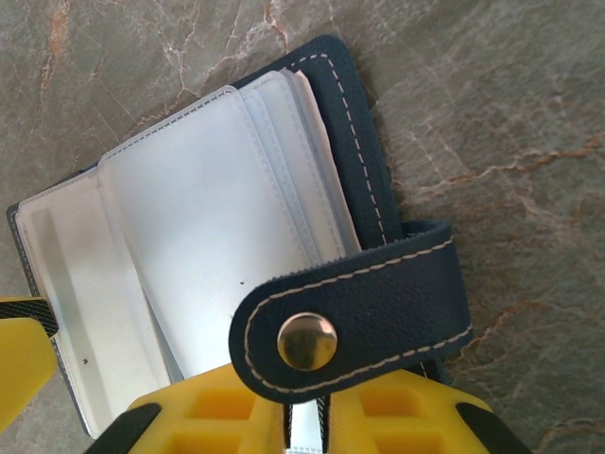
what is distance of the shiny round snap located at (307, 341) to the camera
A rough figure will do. 0.06 meters.
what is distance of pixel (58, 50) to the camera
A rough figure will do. 0.12 meters.
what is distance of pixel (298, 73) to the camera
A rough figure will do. 0.08 meters.
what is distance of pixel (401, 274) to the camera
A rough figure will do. 0.06 meters.
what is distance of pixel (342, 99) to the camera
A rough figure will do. 0.08 meters.
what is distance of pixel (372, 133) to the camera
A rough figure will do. 0.08 meters.
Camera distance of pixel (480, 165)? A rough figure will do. 0.07 meters.
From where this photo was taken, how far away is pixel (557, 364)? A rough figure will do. 0.07 meters.
